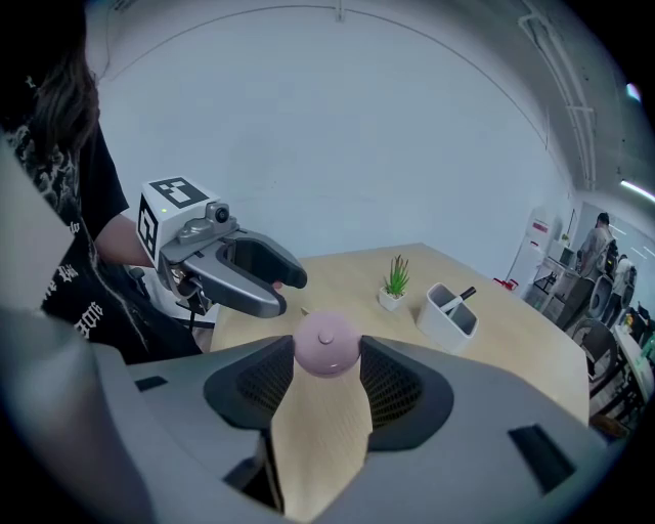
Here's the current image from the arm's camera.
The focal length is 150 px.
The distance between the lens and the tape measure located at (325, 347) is 4.0 inches.
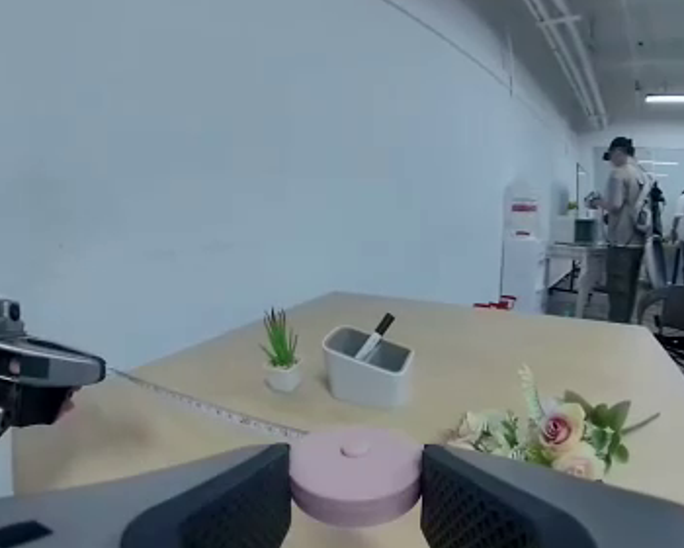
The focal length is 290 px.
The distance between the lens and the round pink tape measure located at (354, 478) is 3.8 inches.
